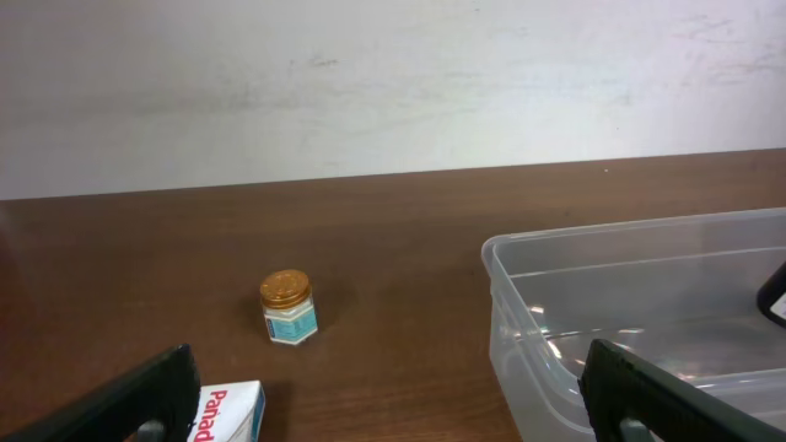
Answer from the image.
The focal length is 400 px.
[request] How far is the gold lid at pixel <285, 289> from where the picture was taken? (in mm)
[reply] 308 millimeters
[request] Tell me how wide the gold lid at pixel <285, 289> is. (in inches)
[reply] 1.5 inches
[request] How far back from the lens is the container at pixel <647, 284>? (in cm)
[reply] 30.4 centimeters
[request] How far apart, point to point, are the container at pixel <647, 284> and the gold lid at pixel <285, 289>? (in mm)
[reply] 279 millimeters
